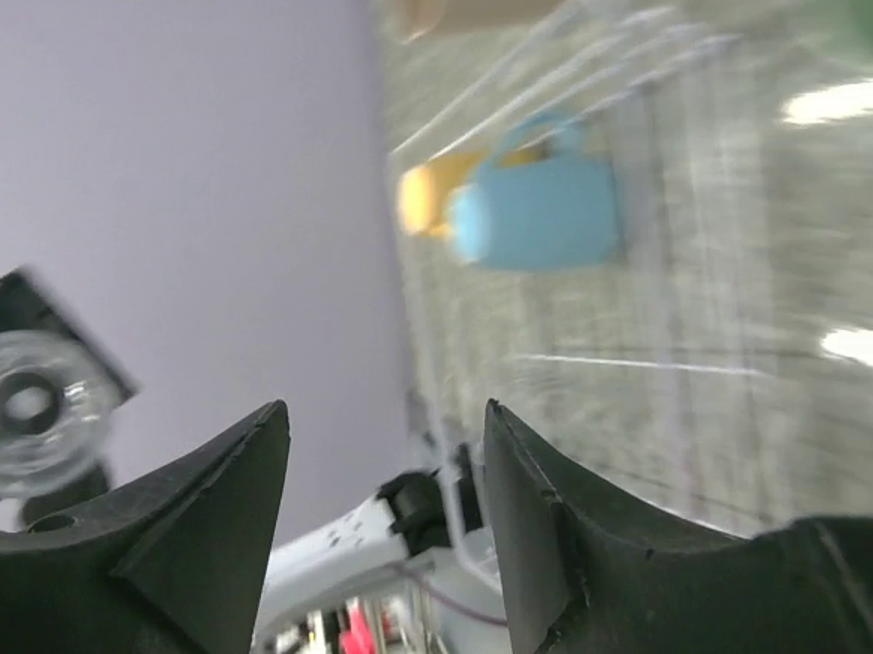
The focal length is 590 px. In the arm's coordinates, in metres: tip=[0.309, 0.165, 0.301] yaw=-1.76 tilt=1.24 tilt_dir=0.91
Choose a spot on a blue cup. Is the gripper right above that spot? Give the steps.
Blue cup: at (537, 216)
Spot straight below the gripper: right of the image
Error right in the image ~ -0.234 m
Error up in the image ~ -0.014 m
Image right, in the arm's axes = (cos(yaw), sin(yaw)) = (cos(-1.76), sin(-1.76)) = (-0.188, -0.982)
Image up, in the arm's axes = (-sin(yaw), cos(yaw)) = (0.982, -0.188)
Move = error right * image right + error up * image up = -0.234 * (-0.188, -0.982) + (-0.014) * (0.982, -0.188) = (0.030, 0.232) m
Goal = tip + move = (0.309, 0.165) + (0.030, 0.232) = (0.339, 0.397) m
Length of the move = sqrt(0.030**2 + 0.232**2) = 0.234 m
Lined up (within 0.02 m)? 0.234 >= 0.02, so no
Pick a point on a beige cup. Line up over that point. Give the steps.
Beige cup: at (455, 11)
Spot straight below the gripper: right of the image
Error right in the image ~ -0.314 m
Error up in the image ~ 0.120 m
Image right, in the arm's axes = (cos(yaw), sin(yaw)) = (cos(-1.76), sin(-1.76)) = (-0.188, -0.982)
Image up, in the arm's axes = (-sin(yaw), cos(yaw)) = (0.982, -0.188)
Move = error right * image right + error up * image up = -0.314 * (-0.188, -0.982) + 0.120 * (0.982, -0.188) = (0.177, 0.286) m
Goal = tip + move = (0.309, 0.165) + (0.177, 0.286) = (0.486, 0.451) m
Length of the move = sqrt(0.177**2 + 0.286**2) = 0.336 m
Lined up before the move (within 0.02 m)? 0.336 >= 0.02, so no
